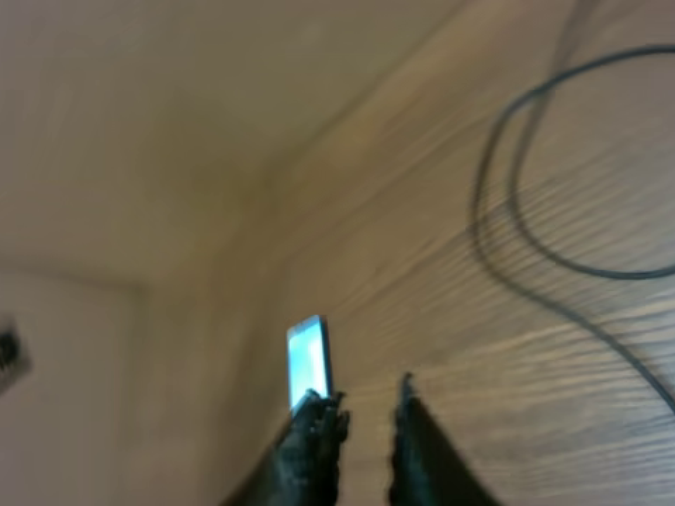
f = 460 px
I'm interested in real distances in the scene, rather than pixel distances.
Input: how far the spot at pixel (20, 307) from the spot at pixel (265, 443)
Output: The segment joining the spot at pixel (20, 307) and the spot at pixel (265, 443) has a length of 70.3 centimetres.
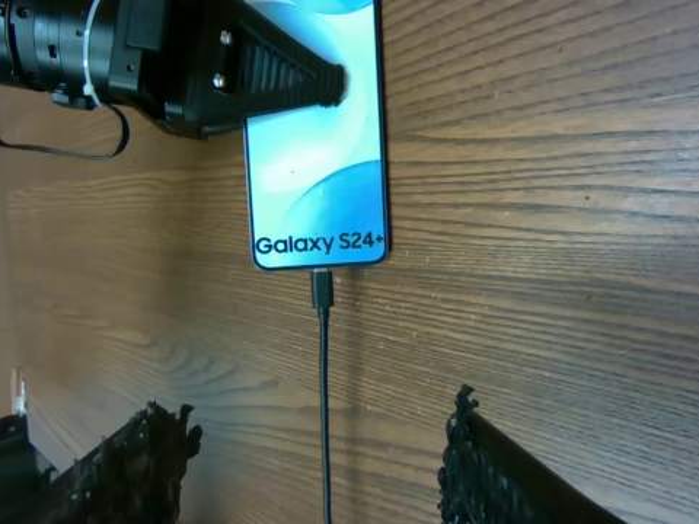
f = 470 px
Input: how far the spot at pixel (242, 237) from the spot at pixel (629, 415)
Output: The segment joining the spot at pixel (242, 237) and the spot at pixel (629, 415) has a length of 26.0 centimetres.
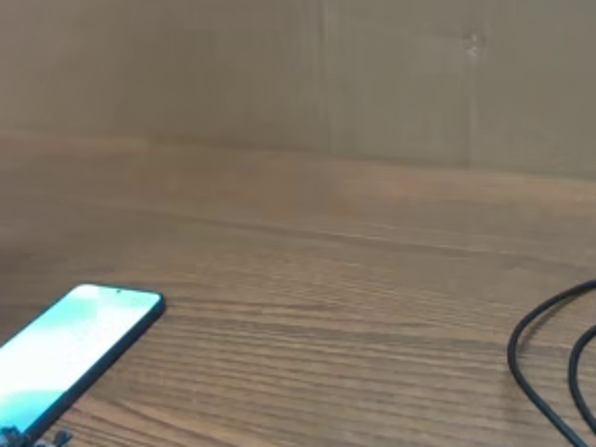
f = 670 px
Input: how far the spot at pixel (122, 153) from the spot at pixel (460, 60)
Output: The segment joining the spot at pixel (122, 153) and the spot at pixel (460, 60) has a length of 38.9 centimetres.
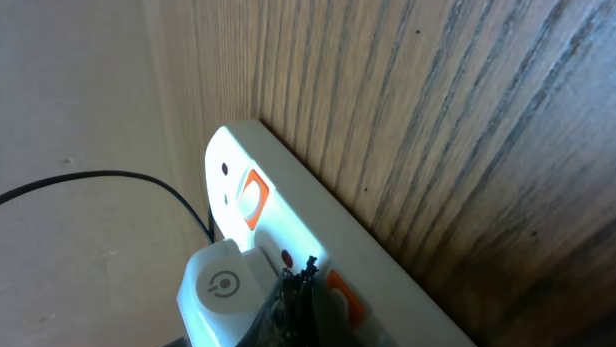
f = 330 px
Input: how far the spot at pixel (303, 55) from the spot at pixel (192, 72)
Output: The segment joining the spot at pixel (303, 55) and the spot at pixel (192, 72) has a length of 15.0 centimetres.
